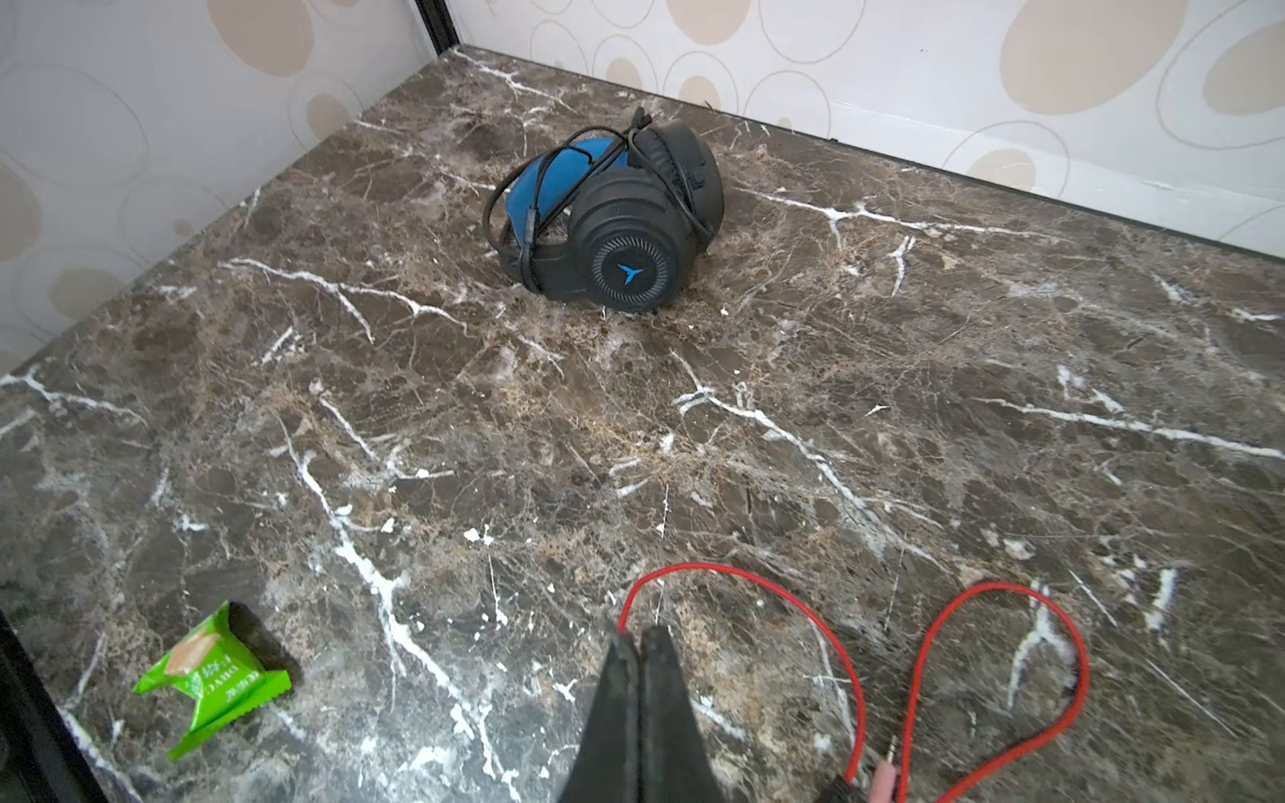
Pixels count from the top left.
(1) From the camera's view, which way should the black headphones be slid if it is meant to get closer to the green snack packet located at (207, 667) sideways: right or left?
A) left
B) right
Solution: A
(2) Trimming the picture strip by strip from its top, does the black headphones survive longer than the green snack packet located at (207, 667)?
A) no
B) yes
Solution: A
(3) If objects in the photo were listed from top to bottom, which of the green snack packet located at (207, 667) or the black headphones would come later?
A) the black headphones
B) the green snack packet
Solution: B
(4) Would taping a card over the right half of the image leave the green snack packet located at (207, 667) mostly uncovered?
A) yes
B) no
Solution: A
